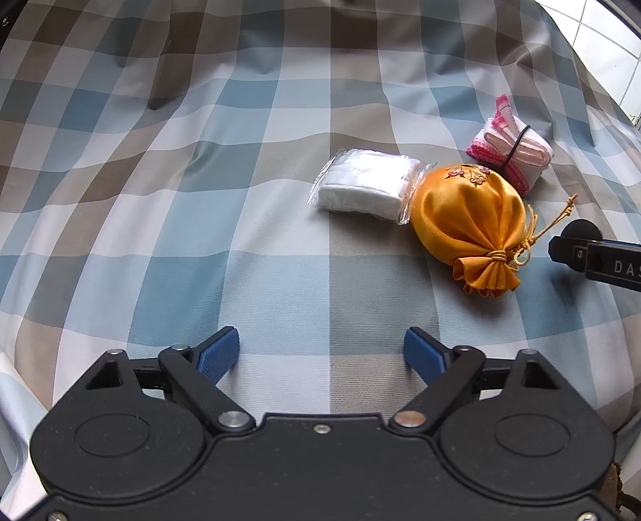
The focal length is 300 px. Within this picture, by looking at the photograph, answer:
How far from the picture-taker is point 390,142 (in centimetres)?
25.6

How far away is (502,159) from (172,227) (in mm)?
275

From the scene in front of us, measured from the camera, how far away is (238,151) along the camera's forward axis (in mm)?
250

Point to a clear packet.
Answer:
(367, 186)

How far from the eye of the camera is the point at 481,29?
0.292 meters

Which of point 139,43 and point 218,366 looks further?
point 139,43

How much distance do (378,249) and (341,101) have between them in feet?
0.656

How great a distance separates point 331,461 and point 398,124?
296 mm

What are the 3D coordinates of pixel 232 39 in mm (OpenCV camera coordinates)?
(-125, -307, 315)

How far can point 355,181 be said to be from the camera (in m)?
0.189

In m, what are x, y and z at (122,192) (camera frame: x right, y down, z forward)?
(-0.183, -0.063, 0.222)

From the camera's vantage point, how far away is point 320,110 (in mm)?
287

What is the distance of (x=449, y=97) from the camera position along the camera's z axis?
30.7 centimetres

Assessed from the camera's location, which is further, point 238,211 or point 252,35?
point 252,35

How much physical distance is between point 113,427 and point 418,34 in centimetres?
47.5

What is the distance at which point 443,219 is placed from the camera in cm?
16.4

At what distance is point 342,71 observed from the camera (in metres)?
0.321

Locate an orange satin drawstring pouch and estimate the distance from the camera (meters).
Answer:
[468, 224], 0.156 meters

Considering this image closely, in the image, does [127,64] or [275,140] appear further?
[127,64]
